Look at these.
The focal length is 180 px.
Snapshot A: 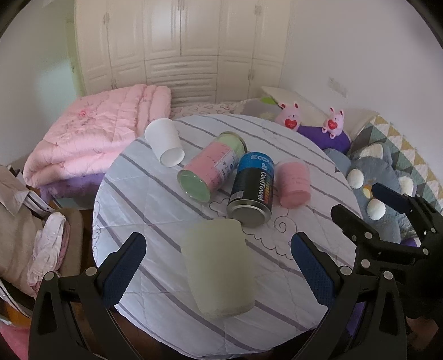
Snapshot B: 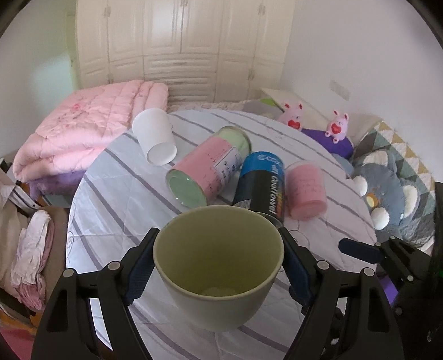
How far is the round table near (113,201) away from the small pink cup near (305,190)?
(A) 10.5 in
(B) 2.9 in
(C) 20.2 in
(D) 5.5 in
A
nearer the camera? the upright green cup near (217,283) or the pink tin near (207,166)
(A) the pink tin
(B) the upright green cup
B
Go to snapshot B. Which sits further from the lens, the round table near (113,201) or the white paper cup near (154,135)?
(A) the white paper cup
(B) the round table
A
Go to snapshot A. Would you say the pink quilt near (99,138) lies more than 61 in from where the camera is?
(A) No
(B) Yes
A
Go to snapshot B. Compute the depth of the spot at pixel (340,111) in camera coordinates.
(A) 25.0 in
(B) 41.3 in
B
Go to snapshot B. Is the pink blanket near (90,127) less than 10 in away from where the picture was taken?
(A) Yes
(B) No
B
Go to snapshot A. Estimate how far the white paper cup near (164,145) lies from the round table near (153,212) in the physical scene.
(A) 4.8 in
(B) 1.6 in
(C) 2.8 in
A
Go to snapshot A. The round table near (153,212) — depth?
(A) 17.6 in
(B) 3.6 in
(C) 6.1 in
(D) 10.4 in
D
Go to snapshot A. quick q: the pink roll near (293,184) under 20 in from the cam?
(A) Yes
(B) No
A
